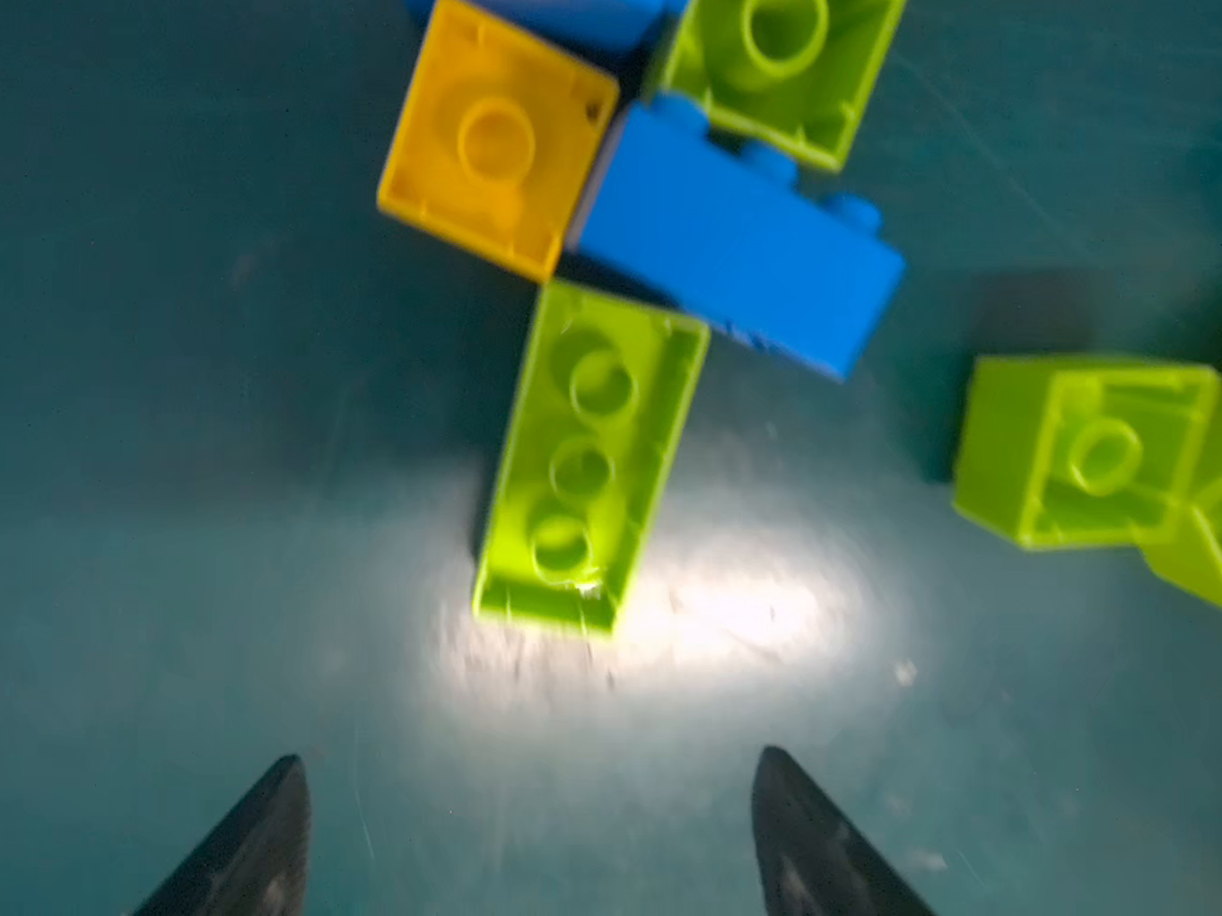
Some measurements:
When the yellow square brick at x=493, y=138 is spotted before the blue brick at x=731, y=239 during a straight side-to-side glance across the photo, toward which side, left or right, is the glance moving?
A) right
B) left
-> A)
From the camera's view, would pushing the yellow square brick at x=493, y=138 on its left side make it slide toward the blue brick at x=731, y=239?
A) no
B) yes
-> B)
